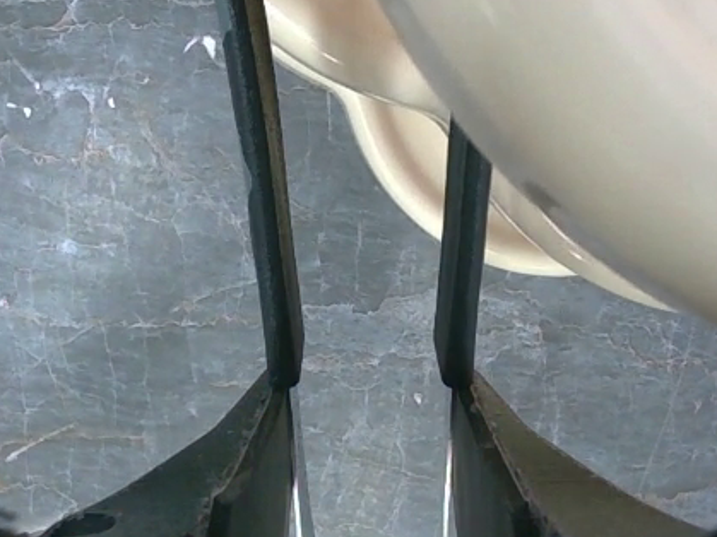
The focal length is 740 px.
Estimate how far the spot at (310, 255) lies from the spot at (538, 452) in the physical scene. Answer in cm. 20.0
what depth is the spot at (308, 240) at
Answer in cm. 29.0
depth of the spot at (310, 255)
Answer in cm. 29.1
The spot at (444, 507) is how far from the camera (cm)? 31.1
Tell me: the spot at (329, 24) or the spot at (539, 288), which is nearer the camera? spot at (329, 24)
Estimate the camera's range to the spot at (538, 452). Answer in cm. 9.8
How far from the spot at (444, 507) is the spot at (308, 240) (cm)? 12.8
